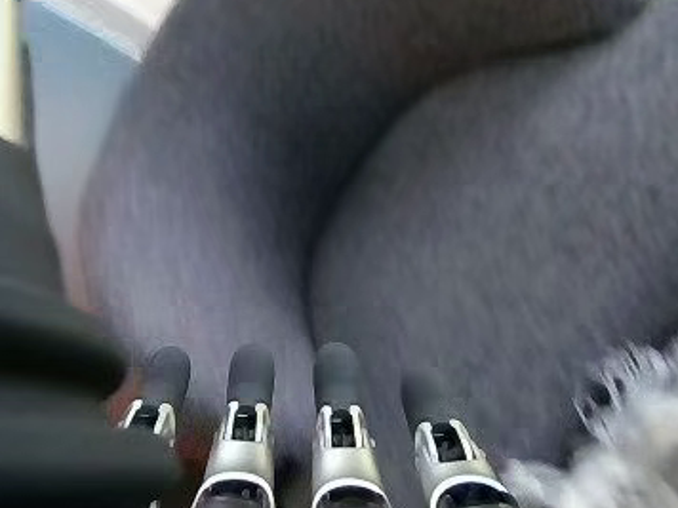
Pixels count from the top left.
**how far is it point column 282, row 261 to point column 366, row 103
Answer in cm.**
28.7 centimeters

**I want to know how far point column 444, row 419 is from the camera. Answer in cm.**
14.1 centimeters

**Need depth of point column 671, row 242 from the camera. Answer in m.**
0.497 meters

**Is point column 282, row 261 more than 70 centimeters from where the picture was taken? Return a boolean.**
True

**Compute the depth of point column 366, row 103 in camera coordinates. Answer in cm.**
95.5 centimeters

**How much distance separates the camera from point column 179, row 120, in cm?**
93.6 centimeters

